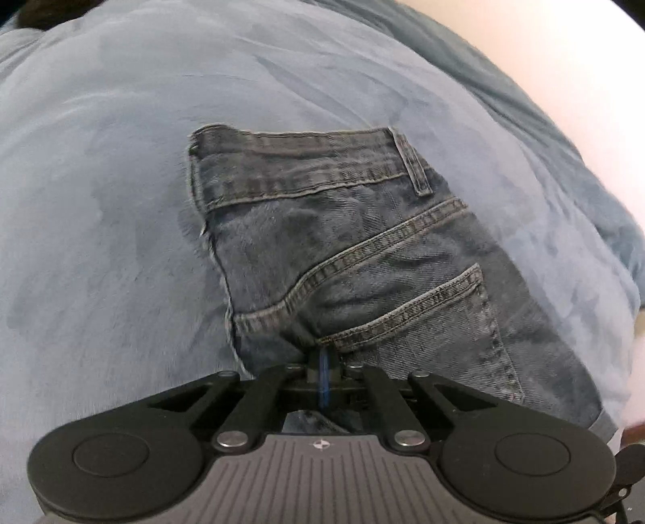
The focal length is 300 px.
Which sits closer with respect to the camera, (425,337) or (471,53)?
(425,337)

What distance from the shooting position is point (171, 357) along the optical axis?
0.122m

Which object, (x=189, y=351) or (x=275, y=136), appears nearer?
(x=189, y=351)

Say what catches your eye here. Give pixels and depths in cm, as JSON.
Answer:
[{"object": "blue blanket", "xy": [101, 202], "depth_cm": 13.9}, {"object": "jeans", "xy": [343, 258], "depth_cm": 16.1}]

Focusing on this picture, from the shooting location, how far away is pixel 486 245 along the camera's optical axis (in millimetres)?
193

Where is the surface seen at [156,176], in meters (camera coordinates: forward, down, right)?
(0.154, -0.060, -0.099)

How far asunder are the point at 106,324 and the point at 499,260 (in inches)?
9.81

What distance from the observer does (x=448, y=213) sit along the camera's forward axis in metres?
0.191

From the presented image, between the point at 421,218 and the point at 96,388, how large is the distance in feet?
0.682

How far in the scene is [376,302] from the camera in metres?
0.158

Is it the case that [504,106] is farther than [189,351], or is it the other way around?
[504,106]

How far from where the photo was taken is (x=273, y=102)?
8.11 inches

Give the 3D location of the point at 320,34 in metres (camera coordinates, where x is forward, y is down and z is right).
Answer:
(0.282, -0.296, -0.002)

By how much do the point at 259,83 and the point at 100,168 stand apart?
145 millimetres

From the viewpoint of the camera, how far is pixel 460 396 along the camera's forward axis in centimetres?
8.0

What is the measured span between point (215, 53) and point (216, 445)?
12.35 inches

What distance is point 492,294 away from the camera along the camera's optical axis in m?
0.182

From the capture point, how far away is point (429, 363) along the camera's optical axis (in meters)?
0.157
